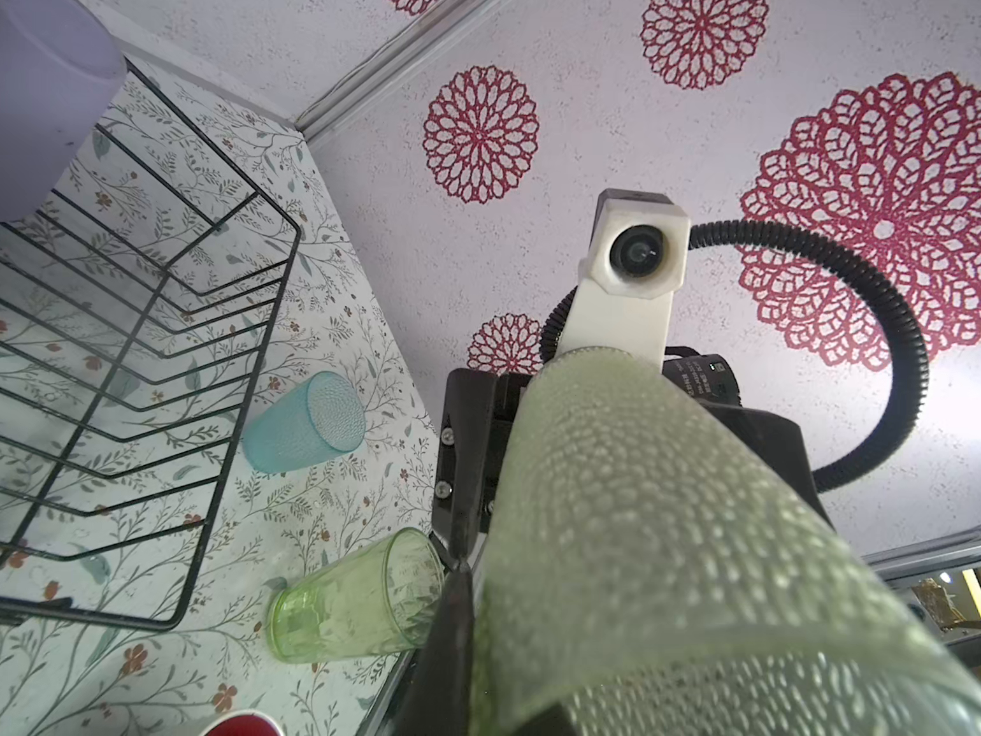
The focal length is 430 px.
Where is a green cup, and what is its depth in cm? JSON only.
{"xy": [362, 606], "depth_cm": 32.3}
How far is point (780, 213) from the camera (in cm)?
62.8
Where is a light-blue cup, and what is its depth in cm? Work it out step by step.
Position in the image: (311, 426)
Endpoints: (288, 392), (316, 463)
Size in the image = √((316 − 288)² + (463 − 392)²) = 76 px
Physical size ≈ 6.5 cm
Depth = focal length × physical size ÷ size in the image = 430 × 6.5 ÷ 76 = 36.8 cm
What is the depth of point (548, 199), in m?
0.720
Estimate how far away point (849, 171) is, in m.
0.596
